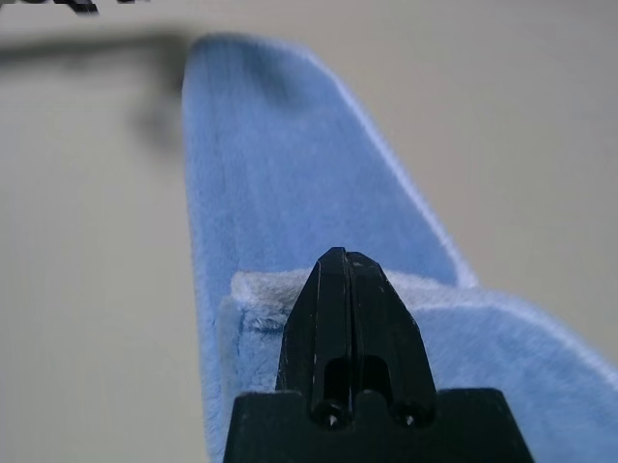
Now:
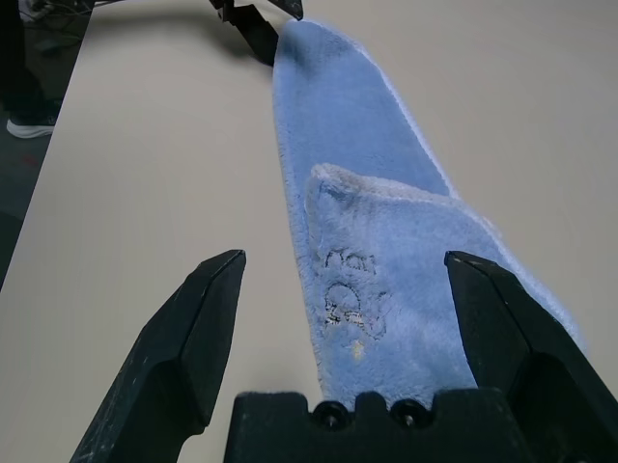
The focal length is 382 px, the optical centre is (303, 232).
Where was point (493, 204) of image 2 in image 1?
[523, 271]
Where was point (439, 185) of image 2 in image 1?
[438, 256]
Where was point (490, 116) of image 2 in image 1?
[492, 123]
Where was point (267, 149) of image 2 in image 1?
[170, 238]
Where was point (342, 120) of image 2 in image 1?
[284, 167]
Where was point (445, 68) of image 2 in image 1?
[424, 64]
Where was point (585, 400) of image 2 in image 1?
on the gripper
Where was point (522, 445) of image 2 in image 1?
on the gripper
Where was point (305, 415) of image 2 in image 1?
on the gripper
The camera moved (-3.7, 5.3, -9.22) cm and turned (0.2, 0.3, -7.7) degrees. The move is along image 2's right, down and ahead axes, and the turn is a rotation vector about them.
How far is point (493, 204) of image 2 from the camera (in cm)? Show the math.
Match in image 1: (523, 271)
Lens distortion: small
With the camera's turn undone = (523, 271) rotated by (-0.2, -0.3, 7.7) degrees = (513, 301)
Disparity in y = 301 − 204 = 97 px
Pixels from centre = 301 − 232 = 69 px
Depth = (focal length × move down − pixels from centre × move ahead) / disparity = (382 × 5.3 − 69 × (-9.22)) / 97 = (2024.6 − (-636.18)) / 97 = 2660.78 / 97 = 27.4 cm
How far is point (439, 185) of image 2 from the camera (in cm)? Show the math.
Match in image 1: (438, 256)
Lens distortion: small
With the camera's turn undone = (438, 256) rotated by (-0.2, -0.3, 7.7) degrees = (431, 275)
Disparity in y = 275 − 185 = 90 px
Pixels from centre = 275 − 232 = 43 px
Depth = (focal length × move down − pixels from centre × move ahead) / disparity = (382 × 5.3 − 43 × (-9.22)) / 90 = (2024.6 − (-396.46)) / 90 = 2421.06 / 90 = 26.9 cm
